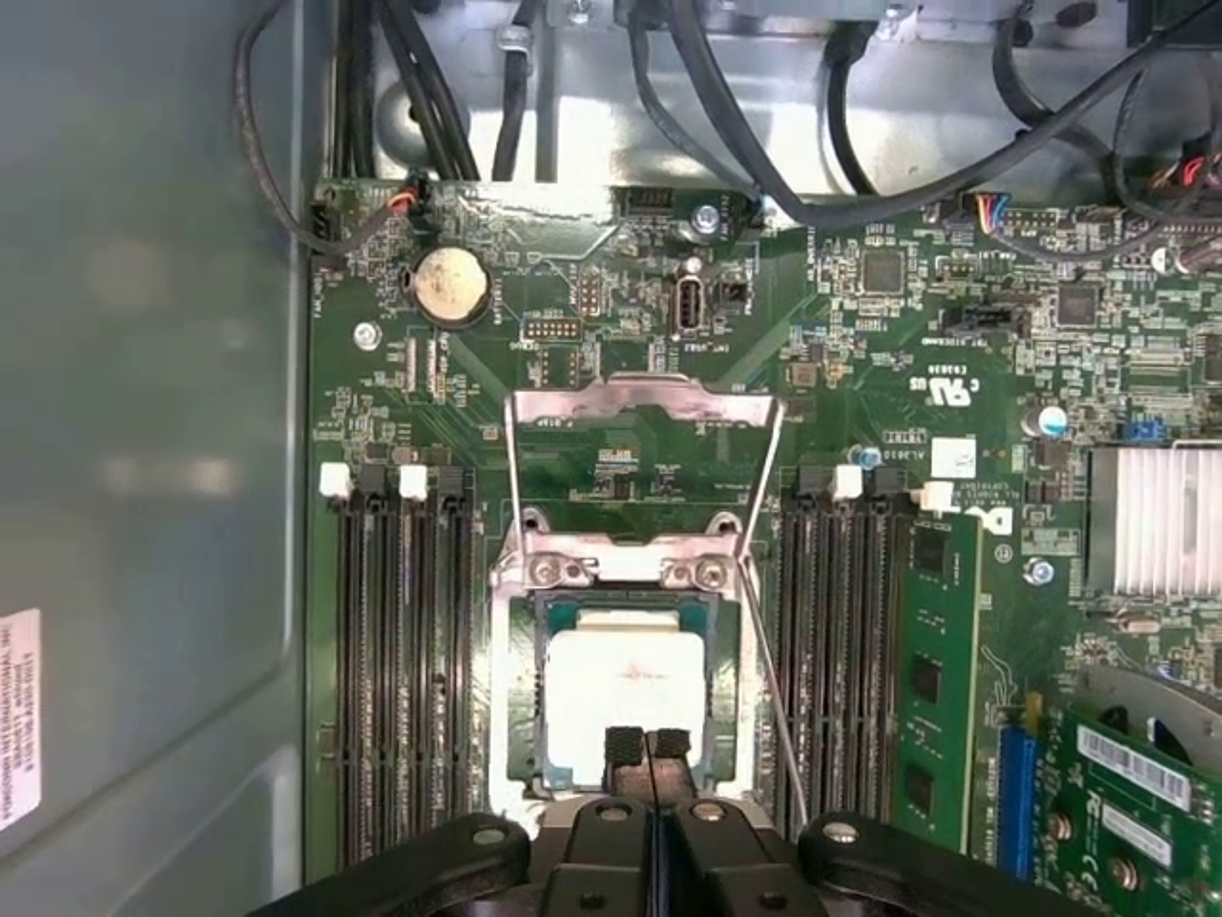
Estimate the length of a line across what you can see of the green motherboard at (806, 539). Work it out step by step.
Real span ~ 22.7 cm
Edges: (308, 529), (1098, 545)
Span in pixels = sqrt((1098 - 308)**2 + (545 - 529)**2) = 790 px
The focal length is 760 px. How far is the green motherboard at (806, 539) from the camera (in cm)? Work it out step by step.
Depth = focal length * real span / span in pixels = 760 * 22.7 / 790 = 21.8 cm
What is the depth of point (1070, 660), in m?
0.22
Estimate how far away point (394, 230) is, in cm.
21.3
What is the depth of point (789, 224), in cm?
21.7
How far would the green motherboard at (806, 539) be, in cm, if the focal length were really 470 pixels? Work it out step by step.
Depth = focal length * real span / span in pixels = 470 * 22.7 / 790 = 13.5 cm
